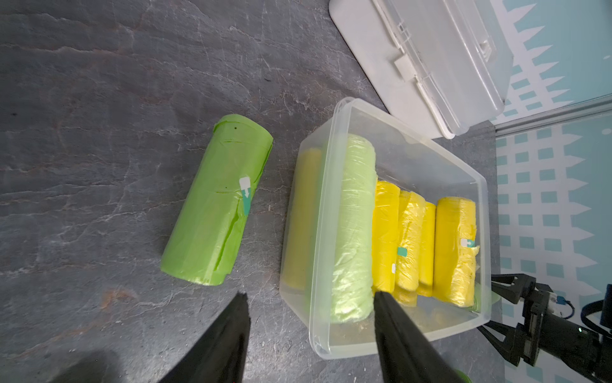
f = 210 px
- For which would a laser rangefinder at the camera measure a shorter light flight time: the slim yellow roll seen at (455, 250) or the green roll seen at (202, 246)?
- The green roll
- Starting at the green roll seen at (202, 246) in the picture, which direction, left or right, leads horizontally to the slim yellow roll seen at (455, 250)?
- Right
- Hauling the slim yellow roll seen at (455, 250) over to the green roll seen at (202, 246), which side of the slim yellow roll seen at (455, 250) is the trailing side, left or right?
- Right
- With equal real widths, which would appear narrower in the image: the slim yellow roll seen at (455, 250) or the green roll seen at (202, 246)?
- The slim yellow roll
